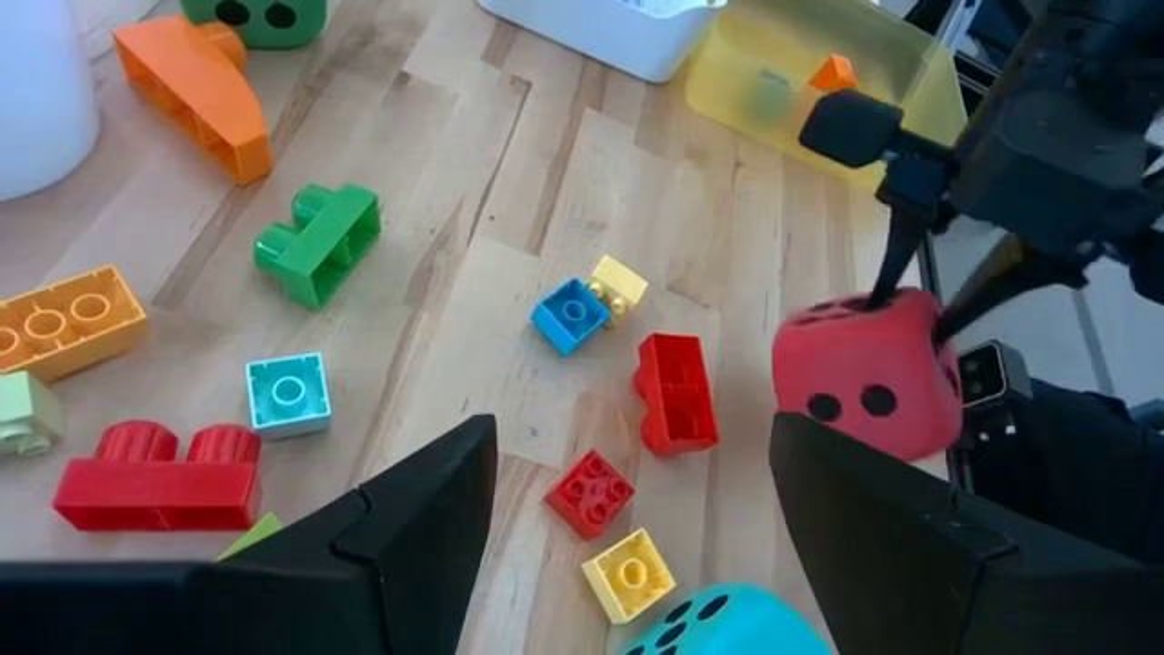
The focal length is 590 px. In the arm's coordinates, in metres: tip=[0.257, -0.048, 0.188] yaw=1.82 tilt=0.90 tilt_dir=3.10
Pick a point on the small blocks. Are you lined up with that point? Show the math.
Small blocks: at (677, 397)
Going straight down, the gripper lands at: (462, 569)
Error right in the picture ≈ 0.103 m
Error up in the picture ≈ 0.088 m
Picture right, in the arm's axes = (cos(yaw), sin(yaw)) = (cos(1.82), sin(1.82)) = (-0.247, 0.969)
Picture up, in the arm's axes = (-sin(yaw), cos(yaw)) = (-0.969, -0.247)
Move = error right × picture right + error up × picture up = 0.103 × (-0.247, 0.969) + 0.088 × (-0.969, -0.247) = (-0.111, 0.078) m
Goal = tip + move = (0.257, -0.048) + (-0.111, 0.078) = (0.146, 0.030) m
Length of the move = √((-0.111)² + 0.078²) = 0.136 m
Lined up (within 0.02 m)? 0.136 ≥ 0.02, so no
